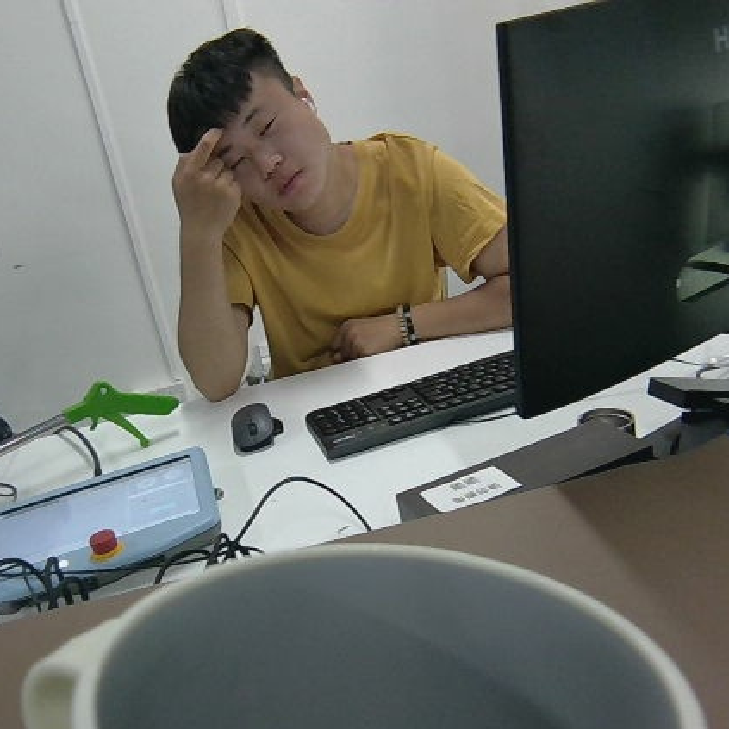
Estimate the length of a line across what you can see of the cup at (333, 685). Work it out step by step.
Real size ≈ 10.2 cm
Opposite edges: (24, 685), (686, 685)
Size in pixels = 686 − 24 = 662 px
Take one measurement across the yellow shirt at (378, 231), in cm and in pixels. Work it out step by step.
Real size ≈ 42.2 cm
Opposite edges: (248, 306), (473, 177)
Size in pixels = √((473 − 248)² + (306 − 177)²) = 259 px
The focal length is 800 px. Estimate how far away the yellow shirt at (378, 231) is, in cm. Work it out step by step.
Depth = focal length × real size / size in pixels = 800 × 42.2 / 259 = 130.3 cm
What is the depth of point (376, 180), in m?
1.288
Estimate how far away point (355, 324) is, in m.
1.333
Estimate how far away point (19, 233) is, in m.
2.347
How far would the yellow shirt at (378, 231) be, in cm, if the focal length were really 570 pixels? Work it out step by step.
Depth = focal length × real size / size in pixels = 570 × 42.2 / 259 = 92.9 cm
